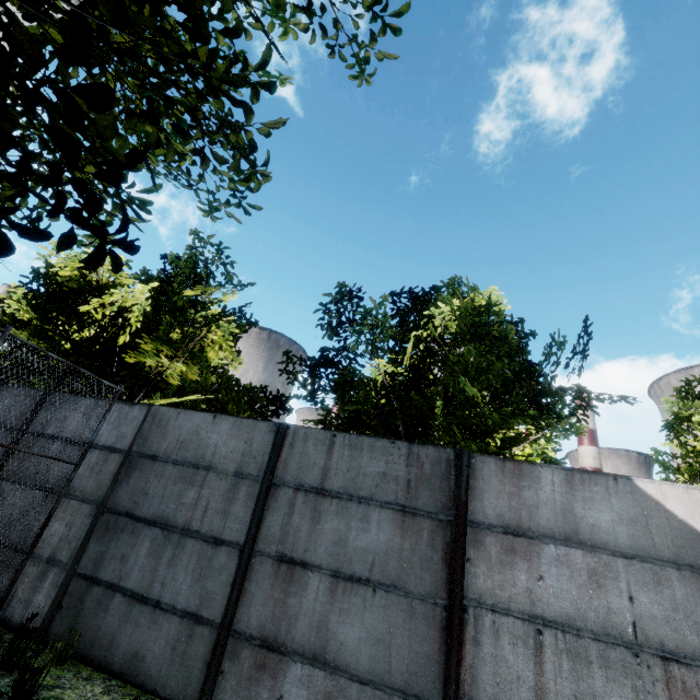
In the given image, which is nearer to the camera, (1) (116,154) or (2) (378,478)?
(1) (116,154)

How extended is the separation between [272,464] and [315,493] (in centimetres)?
85

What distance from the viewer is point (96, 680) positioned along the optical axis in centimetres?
459

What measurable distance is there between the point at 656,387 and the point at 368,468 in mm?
94461

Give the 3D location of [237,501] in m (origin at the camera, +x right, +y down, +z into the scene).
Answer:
(-1.75, 2.37, 5.46)

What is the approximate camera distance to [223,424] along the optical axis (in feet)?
20.2

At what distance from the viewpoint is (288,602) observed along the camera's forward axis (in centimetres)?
468

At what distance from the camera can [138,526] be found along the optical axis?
18.5ft

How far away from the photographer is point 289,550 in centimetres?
497

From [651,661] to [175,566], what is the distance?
19.7ft

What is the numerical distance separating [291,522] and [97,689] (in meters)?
2.99

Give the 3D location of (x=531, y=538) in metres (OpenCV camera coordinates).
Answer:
(2.33, 2.42, 4.50)

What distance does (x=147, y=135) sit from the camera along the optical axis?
3.19 meters

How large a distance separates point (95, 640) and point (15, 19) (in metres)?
6.94

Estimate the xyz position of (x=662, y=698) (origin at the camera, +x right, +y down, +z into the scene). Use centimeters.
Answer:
(320, 357, 359)

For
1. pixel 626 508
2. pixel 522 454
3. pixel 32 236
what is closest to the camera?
pixel 32 236

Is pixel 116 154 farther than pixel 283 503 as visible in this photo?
No

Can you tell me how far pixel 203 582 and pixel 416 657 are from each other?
9.95 ft

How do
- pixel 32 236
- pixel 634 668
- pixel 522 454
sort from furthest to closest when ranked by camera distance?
pixel 522 454
pixel 634 668
pixel 32 236

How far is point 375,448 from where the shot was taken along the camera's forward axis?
17.6 ft

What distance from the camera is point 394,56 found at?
3.32m

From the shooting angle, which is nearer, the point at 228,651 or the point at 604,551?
the point at 604,551

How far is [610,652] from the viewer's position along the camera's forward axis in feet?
12.6
